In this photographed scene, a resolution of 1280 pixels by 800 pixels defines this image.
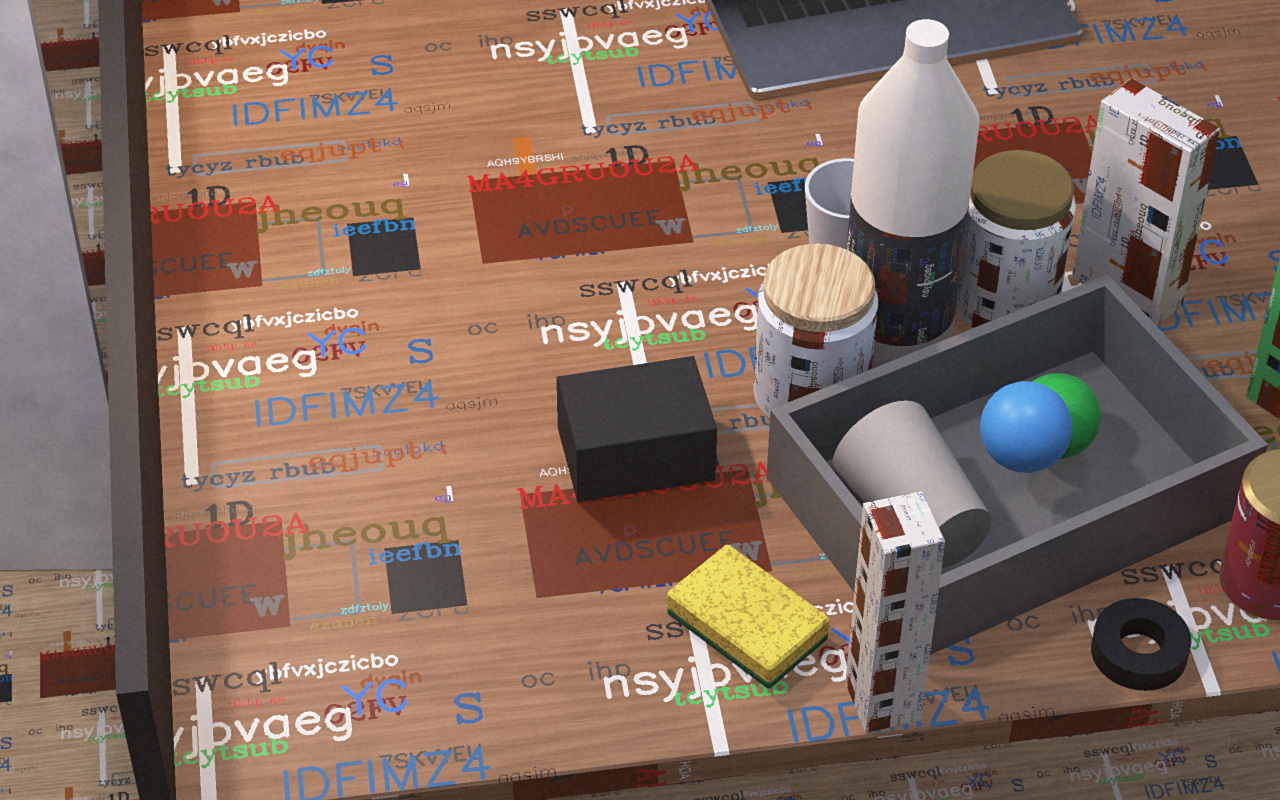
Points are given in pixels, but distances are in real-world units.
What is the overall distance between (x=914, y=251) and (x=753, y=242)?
0.777 feet

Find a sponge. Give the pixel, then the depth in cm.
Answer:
(748,616), 193.2 cm

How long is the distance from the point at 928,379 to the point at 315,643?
49.9cm

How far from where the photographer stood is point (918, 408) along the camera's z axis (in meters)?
2.000

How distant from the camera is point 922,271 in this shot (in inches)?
80.17

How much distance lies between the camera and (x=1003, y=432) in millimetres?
1968

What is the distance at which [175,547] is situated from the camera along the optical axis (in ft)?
6.576

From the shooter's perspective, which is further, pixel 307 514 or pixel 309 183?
pixel 309 183

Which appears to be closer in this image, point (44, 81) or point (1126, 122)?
point (1126, 122)

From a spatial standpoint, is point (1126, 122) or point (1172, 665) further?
point (1126, 122)

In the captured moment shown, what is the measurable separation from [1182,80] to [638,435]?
67.0 cm

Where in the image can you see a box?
(636, 428)

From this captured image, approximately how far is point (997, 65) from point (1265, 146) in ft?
0.792

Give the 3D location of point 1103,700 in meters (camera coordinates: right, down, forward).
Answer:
(0.324, 0.210, 1.914)

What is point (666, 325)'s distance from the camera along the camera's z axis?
2.163 m

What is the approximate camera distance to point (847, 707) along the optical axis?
6.261 feet

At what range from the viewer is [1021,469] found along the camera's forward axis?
78.04 inches

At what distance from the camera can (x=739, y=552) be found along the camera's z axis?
1.974m

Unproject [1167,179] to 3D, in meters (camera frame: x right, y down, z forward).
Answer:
(0.398, -0.166, 2.061)
